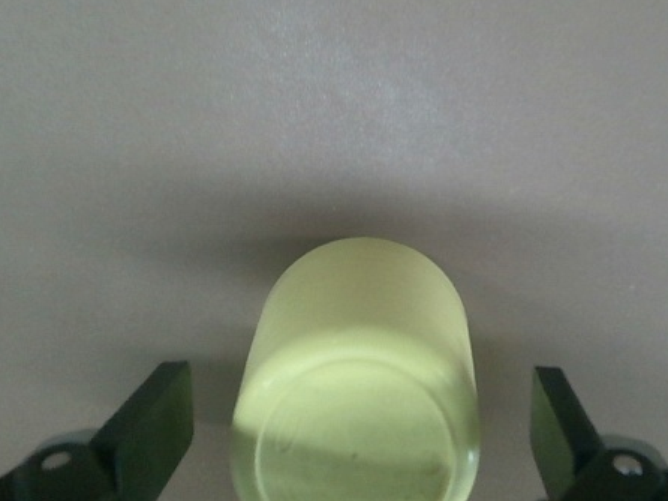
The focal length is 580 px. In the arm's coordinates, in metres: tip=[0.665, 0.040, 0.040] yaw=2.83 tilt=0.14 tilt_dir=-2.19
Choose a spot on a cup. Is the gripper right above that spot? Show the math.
Cup: at (357, 386)
Where the gripper would land: (367, 381)
Error right in the image ≈ -0.002 m
Error up in the image ≈ 0.013 m
Image right, in the arm's axes = (cos(yaw), sin(yaw)) = (cos(2.83), sin(2.83)) = (-0.952, 0.307)
Image up, in the arm's axes = (-sin(yaw), cos(yaw)) = (-0.307, -0.952)
Move = error right · image right + error up · image up = -0.002 · (-0.952, 0.307) + 0.013 · (-0.307, -0.952) = (-0.002, -0.013) m
Target = tip + move = (0.665, 0.040) + (-0.002, -0.013) = (0.663, 0.027) m
Length of the move = √((-0.002)² + (-0.013)²) = 0.013 m
Lined up (within 0.02 m)? 0.013 < 0.02, so yes
